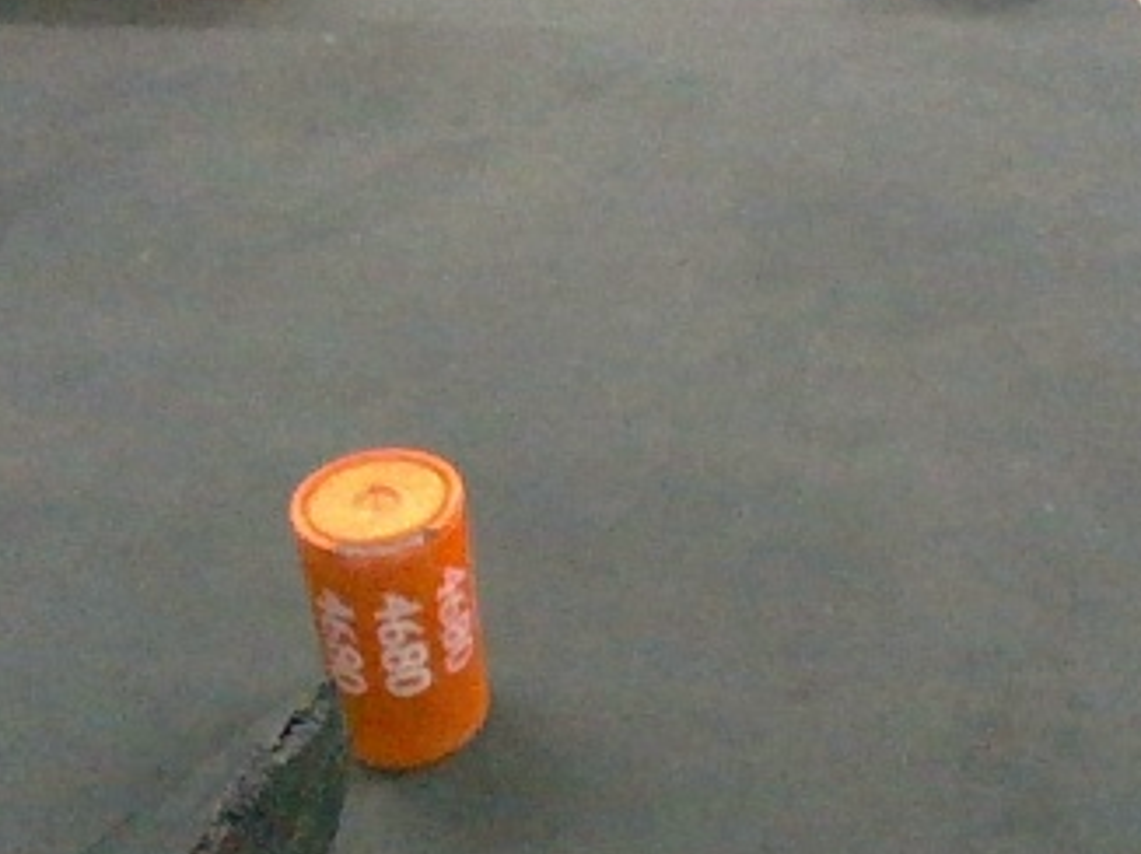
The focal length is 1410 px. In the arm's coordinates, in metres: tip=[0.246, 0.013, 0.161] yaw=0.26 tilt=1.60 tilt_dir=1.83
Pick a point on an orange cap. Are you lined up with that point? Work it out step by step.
Orange cap: at (390, 607)
Spot straight below the gripper: below the picture
Error right in the picture ≈ -0.104 m
Error up in the picture ≈ 0.226 m
Picture right, in the arm's axes = (cos(yaw), sin(yaw)) = (cos(0.26), sin(0.26)) = (0.966, 0.257)
Picture up, in the arm's axes = (-sin(yaw), cos(yaw)) = (-0.257, 0.966)
Move = error right × picture right + error up × picture up = -0.104 × (0.966, 0.257) + 0.226 × (-0.257, 0.966) = (-0.159, 0.192) m
New position = tip + move = (0.246, 0.013) + (-0.159, 0.192) = (0.087, 0.205) m
Distance to move = √((-0.159)² + 0.192²) = 0.249 m
Lined up (within 0.02 m)? 0.249 ≥ 0.02, so no
